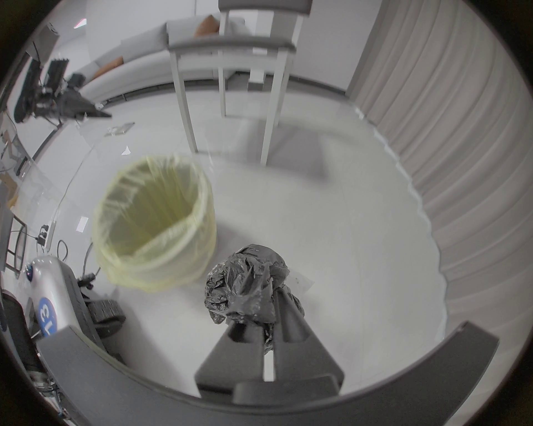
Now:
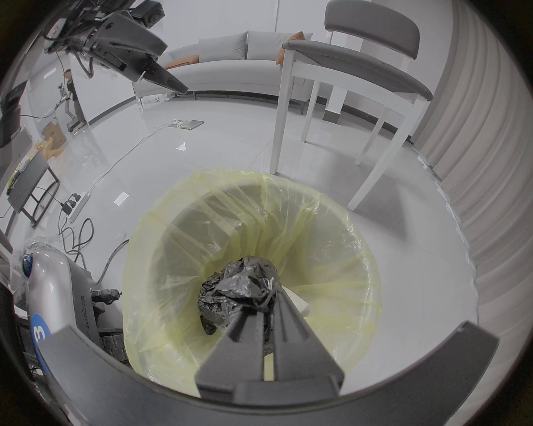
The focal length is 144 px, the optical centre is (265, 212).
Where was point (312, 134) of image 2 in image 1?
[236, 108]
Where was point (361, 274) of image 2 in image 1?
[200, 195]
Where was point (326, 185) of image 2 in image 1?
[242, 150]
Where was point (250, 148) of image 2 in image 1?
[176, 136]
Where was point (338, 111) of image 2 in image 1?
[261, 80]
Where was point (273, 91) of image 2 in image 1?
[196, 75]
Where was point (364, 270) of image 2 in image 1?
[201, 191]
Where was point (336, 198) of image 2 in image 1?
[250, 158]
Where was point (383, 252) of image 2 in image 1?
[298, 193]
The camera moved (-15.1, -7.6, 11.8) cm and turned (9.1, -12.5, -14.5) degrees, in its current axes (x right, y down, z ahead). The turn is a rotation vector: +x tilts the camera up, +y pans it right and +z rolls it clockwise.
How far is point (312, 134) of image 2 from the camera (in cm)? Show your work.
Same point in image 1: (236, 108)
Lens distortion: too large to triangulate
Depth by eye ~ 84.1 cm
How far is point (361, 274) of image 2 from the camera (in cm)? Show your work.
Same point in image 1: (200, 195)
Lens distortion: too large to triangulate
Depth by eye ~ 12.6 cm
